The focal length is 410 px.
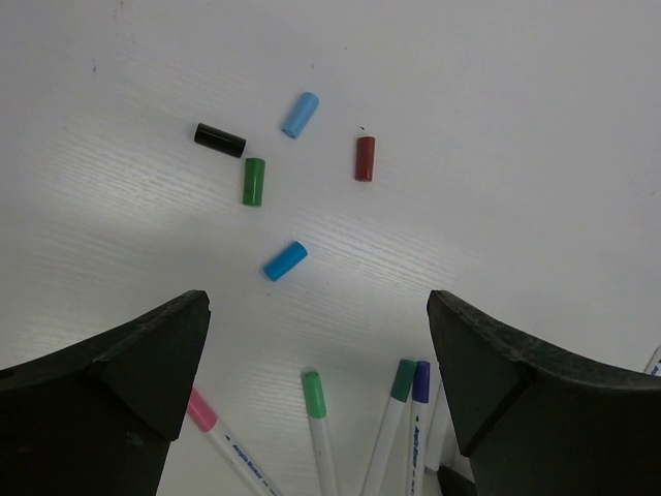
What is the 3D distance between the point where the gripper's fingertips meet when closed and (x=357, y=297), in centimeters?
14.9

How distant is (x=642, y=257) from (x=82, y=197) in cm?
48.8

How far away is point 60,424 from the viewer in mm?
70

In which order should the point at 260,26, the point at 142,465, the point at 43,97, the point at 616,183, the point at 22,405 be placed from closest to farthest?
the point at 22,405
the point at 142,465
the point at 43,97
the point at 260,26
the point at 616,183

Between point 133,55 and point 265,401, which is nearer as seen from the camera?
point 133,55

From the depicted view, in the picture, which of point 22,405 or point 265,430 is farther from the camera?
point 265,430

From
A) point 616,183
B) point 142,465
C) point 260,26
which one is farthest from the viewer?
point 616,183

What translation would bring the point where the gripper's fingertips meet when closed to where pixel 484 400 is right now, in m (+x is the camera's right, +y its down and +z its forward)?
(0.043, 0.019, -0.052)

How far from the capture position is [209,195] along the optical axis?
256 mm

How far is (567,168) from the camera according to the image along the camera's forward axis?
1.178 ft

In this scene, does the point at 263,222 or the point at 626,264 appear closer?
the point at 263,222

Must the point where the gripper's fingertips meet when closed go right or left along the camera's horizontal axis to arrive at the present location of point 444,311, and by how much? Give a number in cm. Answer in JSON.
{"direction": "right", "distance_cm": 4.2}

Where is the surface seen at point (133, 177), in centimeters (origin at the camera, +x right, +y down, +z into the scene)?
(-12.0, -4.6, 24.1)

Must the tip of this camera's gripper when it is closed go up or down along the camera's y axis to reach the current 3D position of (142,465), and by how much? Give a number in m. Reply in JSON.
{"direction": "down", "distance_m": 0.036}

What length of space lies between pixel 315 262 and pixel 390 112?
12.4 centimetres

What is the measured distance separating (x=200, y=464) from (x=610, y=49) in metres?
0.486

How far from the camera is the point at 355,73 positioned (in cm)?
28.5

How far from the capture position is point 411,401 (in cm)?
31.5

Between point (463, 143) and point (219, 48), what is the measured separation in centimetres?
19.2

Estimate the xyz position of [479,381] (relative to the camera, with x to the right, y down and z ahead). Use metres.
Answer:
(0.037, 0.032, 0.101)

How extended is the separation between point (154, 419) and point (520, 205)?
32.5 centimetres

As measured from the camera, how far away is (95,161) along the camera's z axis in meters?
0.233

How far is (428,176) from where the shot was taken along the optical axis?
310 mm

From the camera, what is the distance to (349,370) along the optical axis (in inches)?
11.70

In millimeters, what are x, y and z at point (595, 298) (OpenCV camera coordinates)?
(249, 42, 381)

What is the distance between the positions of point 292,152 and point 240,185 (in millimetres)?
42

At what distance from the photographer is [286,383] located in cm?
28.1
